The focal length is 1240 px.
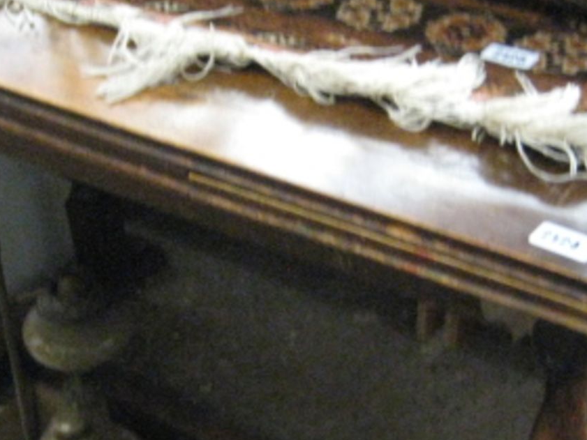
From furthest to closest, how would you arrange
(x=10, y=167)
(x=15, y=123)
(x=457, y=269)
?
(x=10, y=167)
(x=15, y=123)
(x=457, y=269)

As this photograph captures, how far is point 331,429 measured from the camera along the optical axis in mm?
1507

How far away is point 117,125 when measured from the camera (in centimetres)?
81

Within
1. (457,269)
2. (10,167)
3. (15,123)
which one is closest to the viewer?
(457,269)

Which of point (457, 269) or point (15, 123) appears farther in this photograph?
point (15, 123)

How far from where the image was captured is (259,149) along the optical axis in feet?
2.57

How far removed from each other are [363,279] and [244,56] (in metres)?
0.20

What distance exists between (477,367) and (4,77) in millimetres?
903

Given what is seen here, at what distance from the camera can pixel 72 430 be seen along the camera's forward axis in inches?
47.0

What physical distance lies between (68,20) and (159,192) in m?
0.20

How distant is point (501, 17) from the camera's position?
920 millimetres

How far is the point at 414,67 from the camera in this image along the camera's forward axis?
2.75 feet

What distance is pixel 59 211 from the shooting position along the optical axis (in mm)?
1708

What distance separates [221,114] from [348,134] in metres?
0.09

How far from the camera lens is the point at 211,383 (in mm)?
1583

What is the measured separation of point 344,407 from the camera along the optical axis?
5.06 ft

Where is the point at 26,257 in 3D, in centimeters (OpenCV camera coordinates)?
(-36, 5, 168)

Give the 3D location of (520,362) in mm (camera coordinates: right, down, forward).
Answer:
(291, 183, 1601)

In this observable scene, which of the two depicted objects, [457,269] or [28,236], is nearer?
[457,269]

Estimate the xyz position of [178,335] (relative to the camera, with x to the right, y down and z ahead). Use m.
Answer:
(-0.16, 0.16, 1.67)

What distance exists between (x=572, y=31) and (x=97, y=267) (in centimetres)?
94

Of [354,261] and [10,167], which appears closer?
[354,261]

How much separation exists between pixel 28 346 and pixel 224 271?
63 cm
